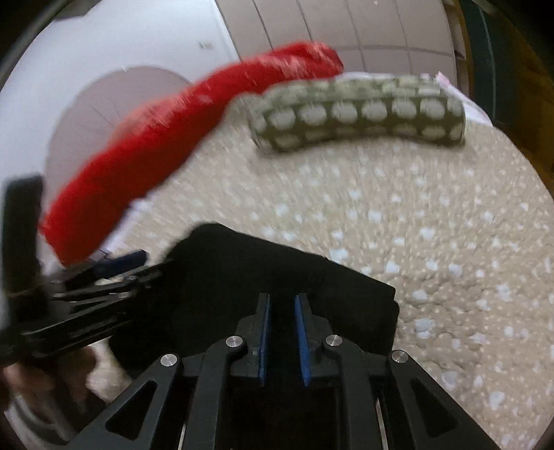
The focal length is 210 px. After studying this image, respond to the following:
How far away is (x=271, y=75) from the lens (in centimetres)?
56.4

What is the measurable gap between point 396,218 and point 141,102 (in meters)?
1.67

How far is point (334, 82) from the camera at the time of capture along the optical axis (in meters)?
0.35

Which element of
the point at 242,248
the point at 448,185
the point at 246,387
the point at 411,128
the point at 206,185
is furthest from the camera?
the point at 206,185

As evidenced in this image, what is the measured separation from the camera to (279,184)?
30.4cm

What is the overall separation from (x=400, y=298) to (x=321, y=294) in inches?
3.07

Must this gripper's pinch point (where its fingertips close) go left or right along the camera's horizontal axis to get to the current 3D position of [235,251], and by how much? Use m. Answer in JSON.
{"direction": "left", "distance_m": 0.032}

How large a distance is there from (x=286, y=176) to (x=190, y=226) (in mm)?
164

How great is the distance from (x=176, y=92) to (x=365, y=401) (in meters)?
1.90

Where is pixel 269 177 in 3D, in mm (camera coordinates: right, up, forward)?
(-14, 108, 328)

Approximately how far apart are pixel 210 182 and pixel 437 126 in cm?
42.6

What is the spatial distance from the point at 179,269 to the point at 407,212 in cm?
22.7

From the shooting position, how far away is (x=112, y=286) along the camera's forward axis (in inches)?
4.22

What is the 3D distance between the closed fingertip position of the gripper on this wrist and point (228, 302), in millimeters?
33

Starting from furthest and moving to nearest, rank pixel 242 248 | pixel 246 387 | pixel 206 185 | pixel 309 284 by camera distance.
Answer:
pixel 206 185, pixel 242 248, pixel 309 284, pixel 246 387

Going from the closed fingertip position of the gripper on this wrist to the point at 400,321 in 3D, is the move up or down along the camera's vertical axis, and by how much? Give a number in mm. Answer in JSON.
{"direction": "down", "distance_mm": 21}

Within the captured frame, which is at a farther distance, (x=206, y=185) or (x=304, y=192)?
(x=206, y=185)

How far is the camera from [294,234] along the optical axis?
22.6 centimetres

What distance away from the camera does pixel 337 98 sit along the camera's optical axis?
27.6 cm

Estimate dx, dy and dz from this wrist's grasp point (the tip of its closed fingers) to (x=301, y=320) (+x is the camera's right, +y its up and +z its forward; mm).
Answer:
(9, 4, -41)

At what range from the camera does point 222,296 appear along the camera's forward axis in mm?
136

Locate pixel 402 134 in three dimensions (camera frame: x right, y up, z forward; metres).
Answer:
(0.210, 0.189, 0.282)

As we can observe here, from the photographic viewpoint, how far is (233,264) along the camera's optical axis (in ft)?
0.48

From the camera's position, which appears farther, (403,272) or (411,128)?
(411,128)

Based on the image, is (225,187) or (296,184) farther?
(225,187)

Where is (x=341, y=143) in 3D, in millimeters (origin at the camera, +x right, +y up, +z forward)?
(110, 178, 332)

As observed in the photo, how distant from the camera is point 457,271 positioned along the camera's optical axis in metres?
0.14
